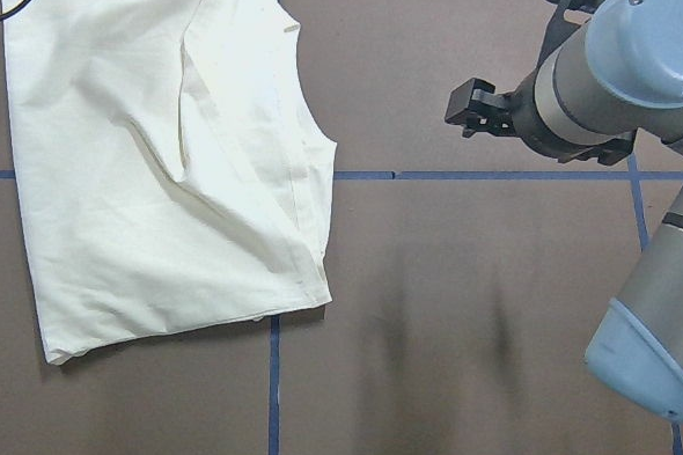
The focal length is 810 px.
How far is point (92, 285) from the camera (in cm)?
82.6
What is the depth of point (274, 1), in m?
0.97
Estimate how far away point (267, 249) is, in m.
0.85
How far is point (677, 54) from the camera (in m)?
0.43
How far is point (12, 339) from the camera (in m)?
0.83
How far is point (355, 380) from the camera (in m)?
0.82
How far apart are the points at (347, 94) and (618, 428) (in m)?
0.47
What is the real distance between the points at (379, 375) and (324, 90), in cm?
33.9
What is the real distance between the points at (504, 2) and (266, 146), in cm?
35.0
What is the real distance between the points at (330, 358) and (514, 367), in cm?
18.7
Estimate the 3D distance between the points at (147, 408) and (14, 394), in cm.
13.4
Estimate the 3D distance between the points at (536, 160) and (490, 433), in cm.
31.5
